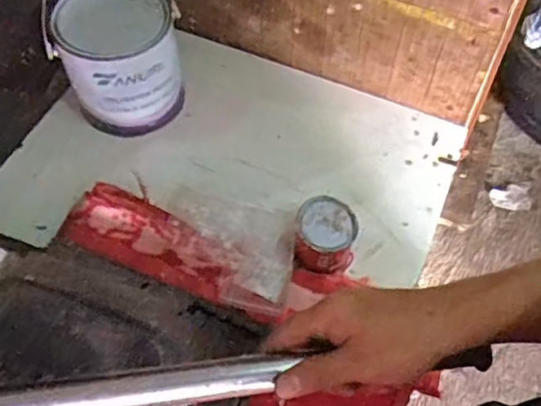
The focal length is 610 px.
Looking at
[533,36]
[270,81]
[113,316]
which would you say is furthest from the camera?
[533,36]

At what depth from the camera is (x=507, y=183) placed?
5.356 ft

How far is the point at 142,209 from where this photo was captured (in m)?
0.725

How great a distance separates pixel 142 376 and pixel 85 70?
18.85 inches

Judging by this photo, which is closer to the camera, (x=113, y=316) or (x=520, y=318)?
(x=520, y=318)

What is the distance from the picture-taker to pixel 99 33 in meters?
0.748

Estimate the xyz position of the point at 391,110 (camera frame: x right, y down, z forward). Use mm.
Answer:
(178, -136, 888)

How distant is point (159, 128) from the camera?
33.41 inches

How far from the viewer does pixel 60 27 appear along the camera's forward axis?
29.16 inches

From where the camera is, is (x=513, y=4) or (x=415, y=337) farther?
(x=513, y=4)

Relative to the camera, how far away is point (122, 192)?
747 mm

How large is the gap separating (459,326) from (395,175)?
472mm

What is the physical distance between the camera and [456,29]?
2.476ft

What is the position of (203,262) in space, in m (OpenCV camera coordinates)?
(-0.078, 0.068, 0.710)

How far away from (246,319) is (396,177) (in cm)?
31.3

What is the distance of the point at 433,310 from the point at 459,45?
0.490 metres

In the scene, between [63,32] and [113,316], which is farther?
[63,32]

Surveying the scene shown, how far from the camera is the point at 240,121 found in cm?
86.6

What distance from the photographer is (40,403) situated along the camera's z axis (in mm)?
380

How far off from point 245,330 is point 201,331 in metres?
0.045

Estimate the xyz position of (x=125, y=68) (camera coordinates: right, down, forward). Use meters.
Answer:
(-0.177, -0.164, 0.752)

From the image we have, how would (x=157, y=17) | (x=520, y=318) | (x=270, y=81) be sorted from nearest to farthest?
1. (x=520, y=318)
2. (x=157, y=17)
3. (x=270, y=81)

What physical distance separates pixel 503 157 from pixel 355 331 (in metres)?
1.417
